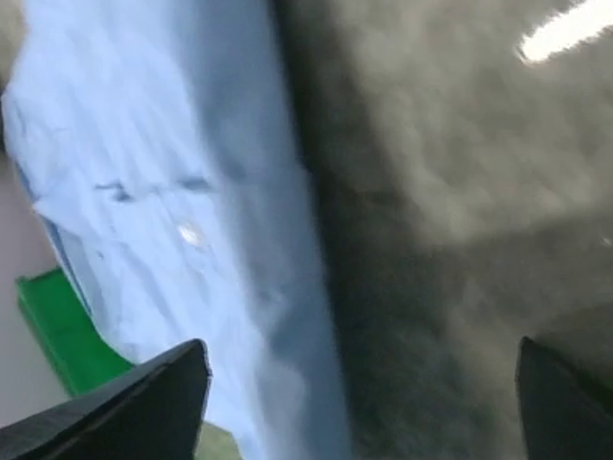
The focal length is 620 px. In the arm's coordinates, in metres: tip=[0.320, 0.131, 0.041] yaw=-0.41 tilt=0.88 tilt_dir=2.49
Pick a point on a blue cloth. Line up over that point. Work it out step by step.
Blue cloth: at (148, 127)
Where the gripper would land: (447, 302)
Offset right in the picture ≈ -0.096 m
Offset up in the picture ≈ 0.027 m
Picture right, in the arm's axes = (cos(yaw), sin(yaw)) = (cos(-0.41), sin(-0.41)) = (0.917, -0.399)
Picture up, in the arm's axes = (-sin(yaw), cos(yaw)) = (0.399, 0.917)
Move = offset right × picture right + offset up × picture up = -0.096 × (0.917, -0.399) + 0.027 × (0.399, 0.917) = (-0.077, 0.063) m
Goal = tip + move = (0.320, 0.131) + (-0.077, 0.063) = (0.243, 0.194) m
Distance to move = √((-0.077)² + 0.063²) = 0.099 m
Lined up to begin with (within 0.02 m)? 0.099 ≥ 0.02, so no
